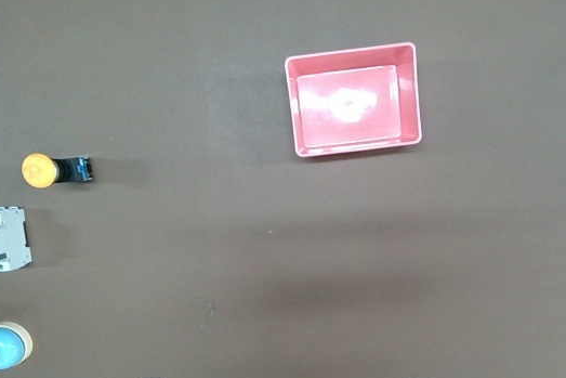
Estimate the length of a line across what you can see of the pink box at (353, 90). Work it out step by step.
Actual span ≈ 11.9 cm
Edges: (349, 50), (361, 149)
Apparent span = sqrt((361 - 349)^2 + (149 - 50)^2) = 100 px
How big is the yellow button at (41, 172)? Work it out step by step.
Actual span ≈ 4.0 cm
Edges: (26, 157), (52, 183)
Apparent span = sqrt((52 - 26)^2 + (183 - 157)^2) = 37 px
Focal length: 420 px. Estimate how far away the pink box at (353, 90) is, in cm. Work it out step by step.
Distance from the camera = focal length * actual span / apparent span = 420 * 11.9 / 100 = 50.0 cm
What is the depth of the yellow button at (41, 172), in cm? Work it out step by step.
Distance from the camera = focal length * actual span / apparent span = 420 * 4.0 / 37 = 45.4 cm
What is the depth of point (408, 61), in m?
0.473
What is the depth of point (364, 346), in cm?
60.0
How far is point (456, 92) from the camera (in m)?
0.533
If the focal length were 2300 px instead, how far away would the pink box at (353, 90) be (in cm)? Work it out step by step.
Distance from the camera = focal length * actual span / apparent span = 2300 * 11.9 / 100 = 273.7 cm
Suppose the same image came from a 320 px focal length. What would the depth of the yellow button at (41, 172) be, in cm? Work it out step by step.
Distance from the camera = focal length * actual span / apparent span = 320 * 4.0 / 37 = 34.6 cm
